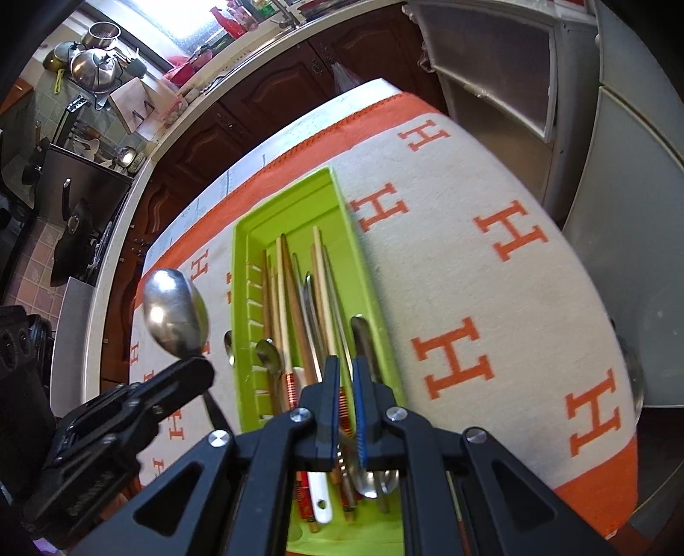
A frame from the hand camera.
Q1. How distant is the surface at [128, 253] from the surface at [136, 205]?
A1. 19.0 centimetres

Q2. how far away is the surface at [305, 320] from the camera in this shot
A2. 20.8 centimetres

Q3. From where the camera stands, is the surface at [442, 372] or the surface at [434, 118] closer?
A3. The surface at [442, 372]

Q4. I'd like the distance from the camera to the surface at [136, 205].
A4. 61.1 centimetres

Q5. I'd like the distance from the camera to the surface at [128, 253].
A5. 55.4 centimetres

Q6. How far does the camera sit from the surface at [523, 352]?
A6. 13.7 centimetres

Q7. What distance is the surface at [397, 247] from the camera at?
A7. 20.7 centimetres

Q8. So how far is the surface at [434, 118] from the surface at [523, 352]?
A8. 26.3 centimetres

